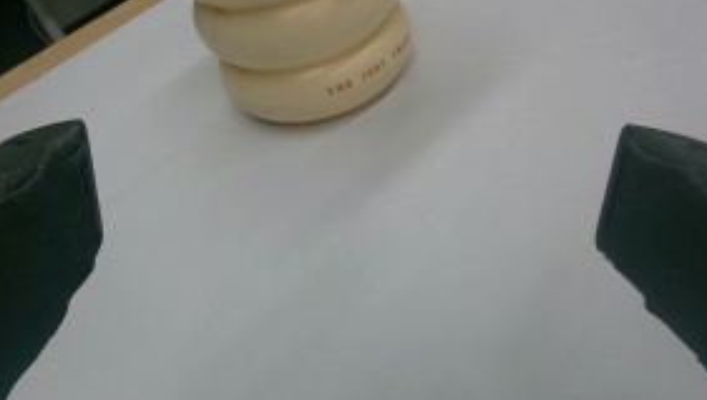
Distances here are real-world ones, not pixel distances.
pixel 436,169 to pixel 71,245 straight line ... 6.7 in
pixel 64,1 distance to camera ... 61.3 in
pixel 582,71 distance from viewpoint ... 9.9 in
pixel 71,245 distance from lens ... 3.2 in
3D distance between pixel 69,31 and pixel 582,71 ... 68.4 in
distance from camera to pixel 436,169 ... 9.1 in
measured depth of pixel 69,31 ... 62.9 in
